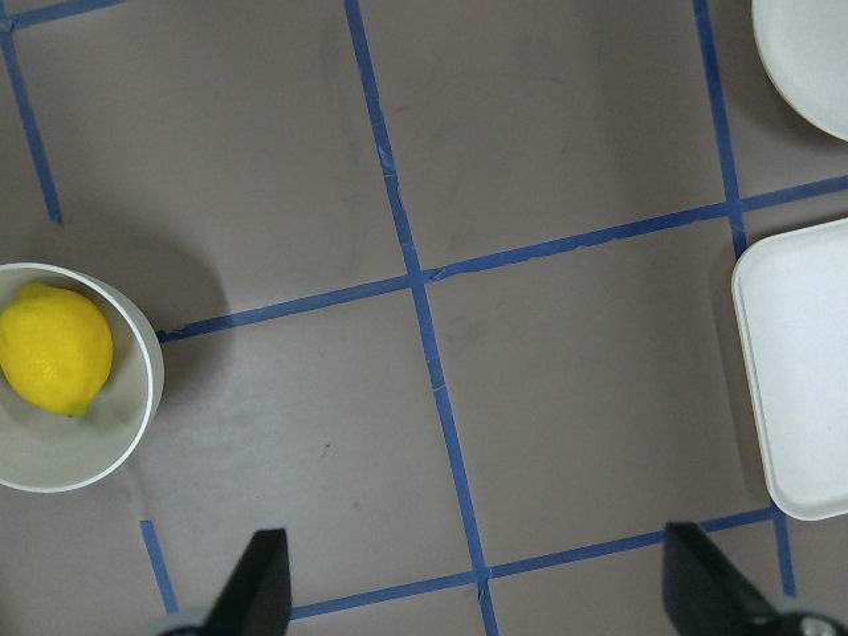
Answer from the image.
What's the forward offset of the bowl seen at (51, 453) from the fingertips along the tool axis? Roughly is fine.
Roughly 266 millimeters.
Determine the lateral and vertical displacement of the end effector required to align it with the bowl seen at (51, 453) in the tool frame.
It's 277 millimeters to the left and 68 millimeters down in the gripper's frame.
